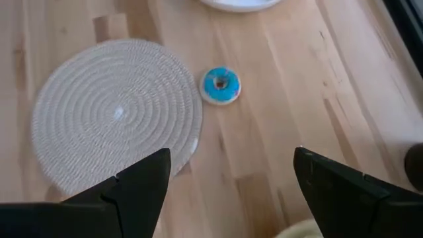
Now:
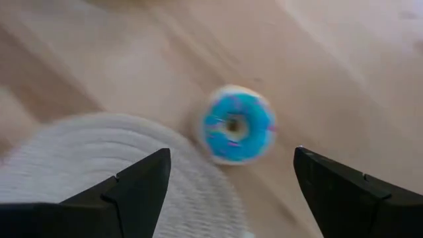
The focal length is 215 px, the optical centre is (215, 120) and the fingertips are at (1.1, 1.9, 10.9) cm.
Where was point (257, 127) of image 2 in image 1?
[230, 87]
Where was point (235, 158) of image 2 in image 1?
[212, 96]
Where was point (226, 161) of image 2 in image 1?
[207, 96]
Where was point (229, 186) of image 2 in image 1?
[201, 110]
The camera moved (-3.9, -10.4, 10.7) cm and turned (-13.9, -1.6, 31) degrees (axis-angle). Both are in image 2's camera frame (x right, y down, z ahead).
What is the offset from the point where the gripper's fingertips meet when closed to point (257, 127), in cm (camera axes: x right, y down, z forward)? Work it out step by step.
Same point in image 1: (230, 87)
Lens distortion: small
With the camera's turn undone = (230, 87) rotated by (13.9, 1.6, -31) degrees = (202, 28)
Parallax in y = 28 - 127 = -99 px
Pixels from centre = 28 - 120 = -92 px
Depth = (focal length * move down - pixels from centre * move ahead) / parallax = (215 * (-10.4) - (-92) * 10.7) / (-99) = (-2236 - (-984.4)) / (-99) = -1251.6 / (-99) = 12.6 cm
Right of the camera = (x - centre x) * depth / focal length = (257 - 215) * 12.6 / 215 = 2.5 cm
Down from the camera = (y - centre y) * depth / focal length = (127 - 120) * 12.6 / 215 = 0.4 cm
Offset = (right, down, depth) - fingertips = (2.5, 0.4, 12.6) - (1.1, 1.9, 10.9) = (1.4, -1.5, 1.7) cm
Would closing now pinch that exact spot? no
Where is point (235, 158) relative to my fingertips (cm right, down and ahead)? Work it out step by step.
Same point in image 1: (212, 96)
Lens distortion: small
With the camera's turn undone = (212, 96) rotated by (13.9, 1.6, -31) degrees = (191, 47)
Parallax in y = 47 - 158 = -111 px
Pixels from centre = 47 - 120 = -73 px
Depth = (focal length * move down - pixels from centre * move ahead) / parallax = (215 * (-10.4) - (-73) * 10.7) / (-111) = (-2236 - (-781.1)) / (-111) = -1454.9 / (-111) = 13.1 cm
Right of the camera = (x - centre x) * depth / focal length = (235 - 215) * 13.1 / 215 = 1.2 cm
Down from the camera = (y - centre y) * depth / focal length = (158 - 120) * 13.1 / 215 = 2.3 cm
Offset = (right, down, depth) - fingertips = (1.2, 2.3, 13.1) - (1.1, 1.9, 10.9) = (0.1, 0.4, 2.2) cm
Would closing now pinch that exact spot? no
